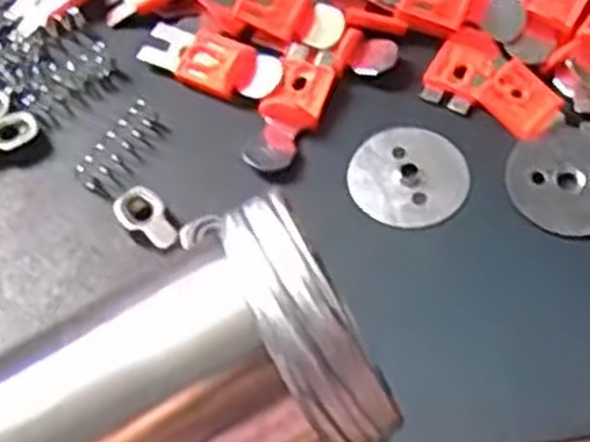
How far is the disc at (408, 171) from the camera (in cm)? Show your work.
Endpoints: (345, 179), (471, 179)
Actual size: about 5.0 cm
Size in pixels = 471 - 345 = 126 px
Focal length: about 920 px
Distance = focal length * actual size / size in pixels = 920 * 5.0 / 126 = 36.5 cm
